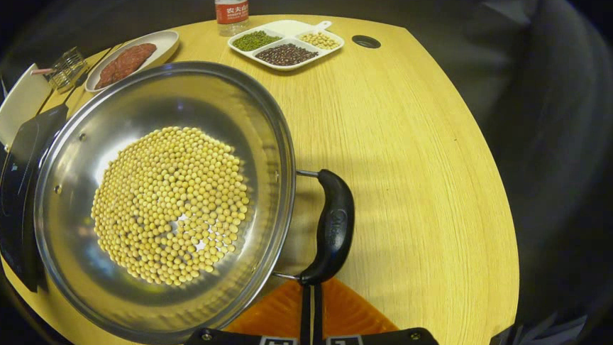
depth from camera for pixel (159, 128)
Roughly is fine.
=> 0.21 metres
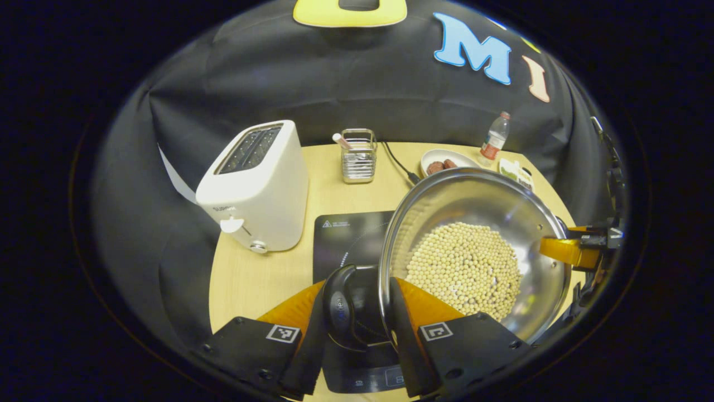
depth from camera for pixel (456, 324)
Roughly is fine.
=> 0.06 metres
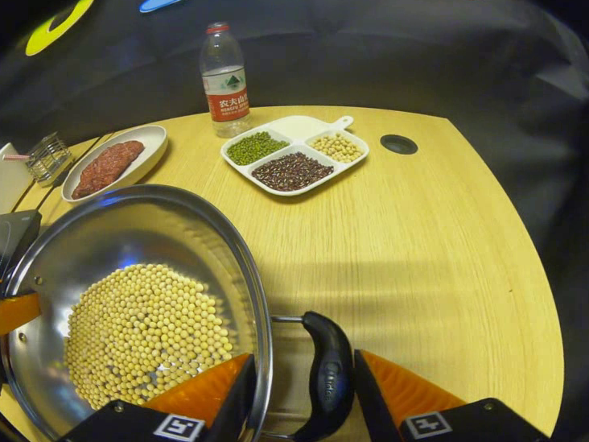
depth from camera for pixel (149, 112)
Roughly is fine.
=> 0.45 metres
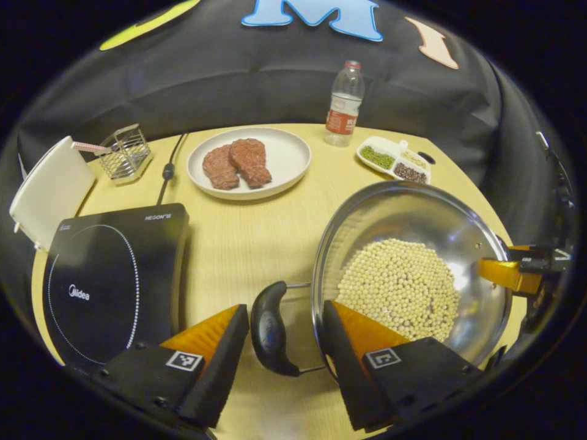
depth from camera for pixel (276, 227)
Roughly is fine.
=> 0.24 metres
